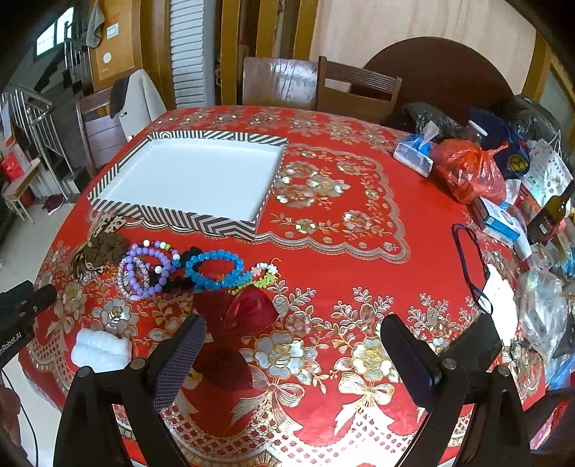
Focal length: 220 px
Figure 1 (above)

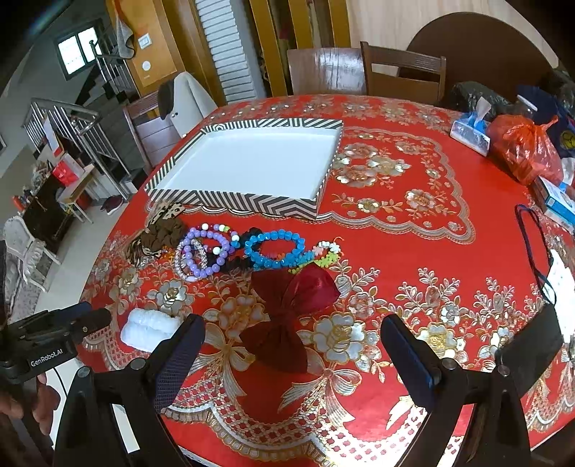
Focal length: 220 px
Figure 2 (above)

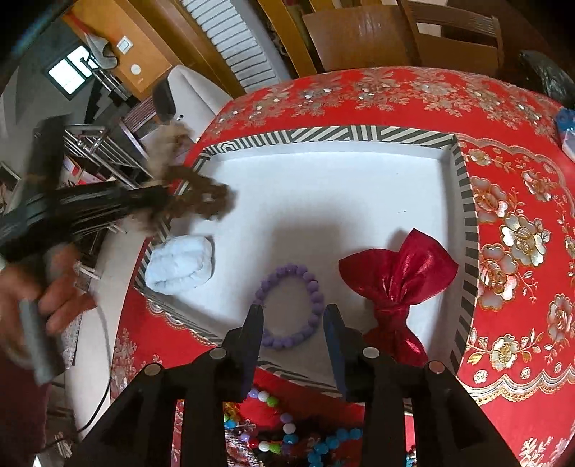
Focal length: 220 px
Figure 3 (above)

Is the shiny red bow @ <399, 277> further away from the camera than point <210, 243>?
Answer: No
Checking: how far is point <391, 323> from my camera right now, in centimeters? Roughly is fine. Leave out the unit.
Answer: 13
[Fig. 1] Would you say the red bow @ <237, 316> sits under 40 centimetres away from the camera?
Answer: Yes
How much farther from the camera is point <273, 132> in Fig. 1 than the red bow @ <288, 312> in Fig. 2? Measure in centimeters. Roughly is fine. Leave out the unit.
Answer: 26
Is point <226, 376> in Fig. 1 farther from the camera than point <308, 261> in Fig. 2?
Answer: No
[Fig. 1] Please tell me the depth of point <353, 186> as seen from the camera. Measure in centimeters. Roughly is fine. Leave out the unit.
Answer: 37
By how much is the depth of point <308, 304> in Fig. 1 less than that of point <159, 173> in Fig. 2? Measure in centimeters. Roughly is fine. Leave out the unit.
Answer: 12
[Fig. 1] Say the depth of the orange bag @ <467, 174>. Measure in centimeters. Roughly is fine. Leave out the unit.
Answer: 35
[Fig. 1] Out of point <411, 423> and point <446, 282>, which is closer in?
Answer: point <411, 423>
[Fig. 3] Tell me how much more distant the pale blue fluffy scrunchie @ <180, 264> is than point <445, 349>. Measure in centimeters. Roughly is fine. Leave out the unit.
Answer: 10
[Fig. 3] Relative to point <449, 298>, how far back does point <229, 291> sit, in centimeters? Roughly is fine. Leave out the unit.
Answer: 8
